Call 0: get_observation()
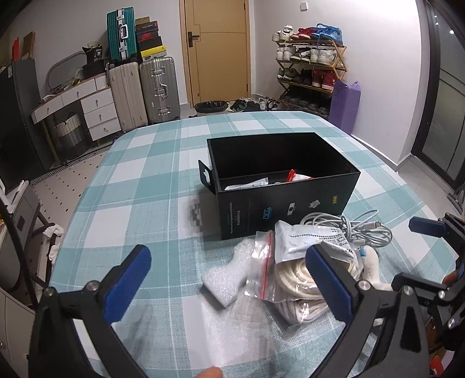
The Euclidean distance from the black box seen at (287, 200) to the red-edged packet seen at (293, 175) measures 97 millimetres.
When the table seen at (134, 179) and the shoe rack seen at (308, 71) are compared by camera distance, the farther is the shoe rack.
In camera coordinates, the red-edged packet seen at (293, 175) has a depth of 271 millimetres.
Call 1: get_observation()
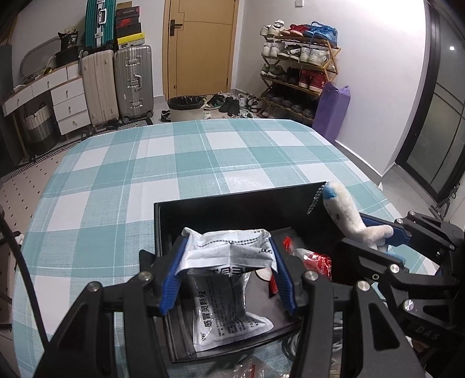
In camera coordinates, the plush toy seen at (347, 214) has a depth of 116 millimetres.
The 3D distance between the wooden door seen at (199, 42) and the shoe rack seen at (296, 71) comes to 1280 millimetres.
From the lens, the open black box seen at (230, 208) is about 169 millimetres away.
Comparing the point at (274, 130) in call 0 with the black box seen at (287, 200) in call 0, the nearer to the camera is the black box seen at (287, 200) in call 0.
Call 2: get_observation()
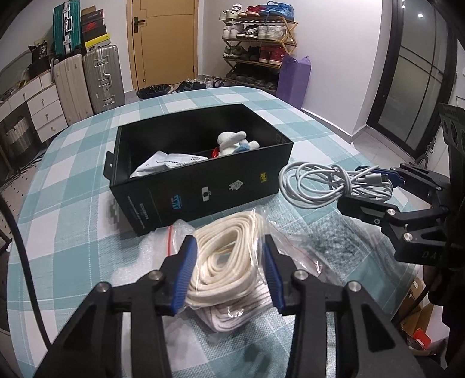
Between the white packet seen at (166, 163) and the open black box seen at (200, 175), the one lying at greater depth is the white packet.
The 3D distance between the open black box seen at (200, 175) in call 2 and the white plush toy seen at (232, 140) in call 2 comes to 74 millimetres.
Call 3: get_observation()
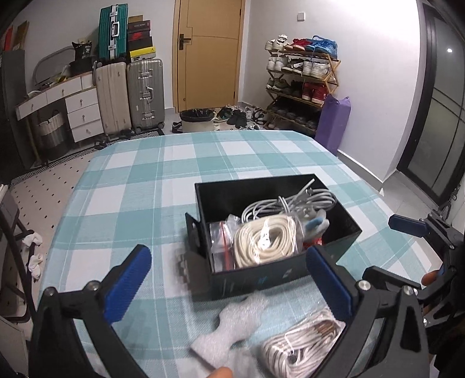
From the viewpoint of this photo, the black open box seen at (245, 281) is 155 millimetres away.
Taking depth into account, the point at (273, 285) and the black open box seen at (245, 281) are 54 millimetres apart.
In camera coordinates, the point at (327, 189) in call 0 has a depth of 192 millimetres.
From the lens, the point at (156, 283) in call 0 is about 164 millimetres away.
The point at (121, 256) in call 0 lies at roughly 186 millimetres from the camera.
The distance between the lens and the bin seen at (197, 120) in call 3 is 1140 millimetres.
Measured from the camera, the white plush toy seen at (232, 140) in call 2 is 209 millimetres away.
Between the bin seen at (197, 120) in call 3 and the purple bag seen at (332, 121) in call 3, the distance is 964 millimetres.
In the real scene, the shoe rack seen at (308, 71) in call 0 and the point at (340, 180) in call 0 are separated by 1647 millimetres, point to point.
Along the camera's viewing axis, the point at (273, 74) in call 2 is 1358 millimetres out.
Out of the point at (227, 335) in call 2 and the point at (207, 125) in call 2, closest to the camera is the point at (227, 335) in call 2.
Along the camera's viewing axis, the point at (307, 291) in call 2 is 64 millimetres out.
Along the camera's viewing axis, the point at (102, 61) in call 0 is 1117 millimetres out.
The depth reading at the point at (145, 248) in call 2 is 137 millimetres.
